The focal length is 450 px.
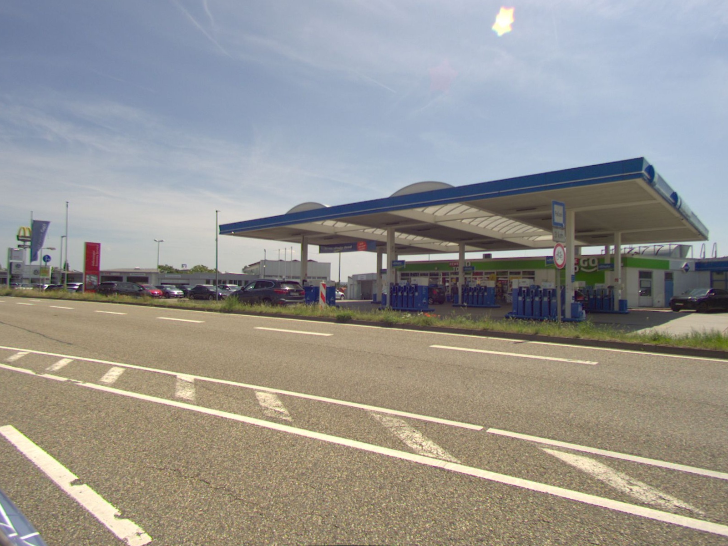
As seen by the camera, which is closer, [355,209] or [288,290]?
[288,290]

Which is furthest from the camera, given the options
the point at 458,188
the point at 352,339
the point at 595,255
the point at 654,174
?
the point at 595,255

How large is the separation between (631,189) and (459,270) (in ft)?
57.5

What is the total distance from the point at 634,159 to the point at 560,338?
884 centimetres

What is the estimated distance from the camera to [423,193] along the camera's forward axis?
20.7m

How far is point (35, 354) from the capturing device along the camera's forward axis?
8.52 metres

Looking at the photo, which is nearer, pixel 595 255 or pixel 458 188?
pixel 458 188

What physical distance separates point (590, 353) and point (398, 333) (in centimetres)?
440

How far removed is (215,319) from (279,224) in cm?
1260

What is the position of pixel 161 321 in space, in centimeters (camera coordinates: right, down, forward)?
(-681, 160, 1507)

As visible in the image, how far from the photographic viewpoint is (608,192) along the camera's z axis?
1808cm

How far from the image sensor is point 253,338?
10654 mm

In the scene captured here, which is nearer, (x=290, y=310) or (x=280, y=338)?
(x=280, y=338)

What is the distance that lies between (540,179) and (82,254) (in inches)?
1291

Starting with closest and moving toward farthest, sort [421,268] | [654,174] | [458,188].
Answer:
1. [654,174]
2. [458,188]
3. [421,268]

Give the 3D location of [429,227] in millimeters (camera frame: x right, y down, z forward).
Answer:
(4040, -2726, 28156)

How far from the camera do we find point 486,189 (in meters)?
18.7

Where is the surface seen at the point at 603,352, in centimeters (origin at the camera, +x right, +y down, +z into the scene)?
(427, 139, 823)

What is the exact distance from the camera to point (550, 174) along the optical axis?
17.1 m

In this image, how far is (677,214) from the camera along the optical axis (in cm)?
2275

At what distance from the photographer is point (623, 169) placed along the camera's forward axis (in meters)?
15.5

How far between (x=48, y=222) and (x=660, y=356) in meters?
49.7

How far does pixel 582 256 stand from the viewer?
35342 millimetres
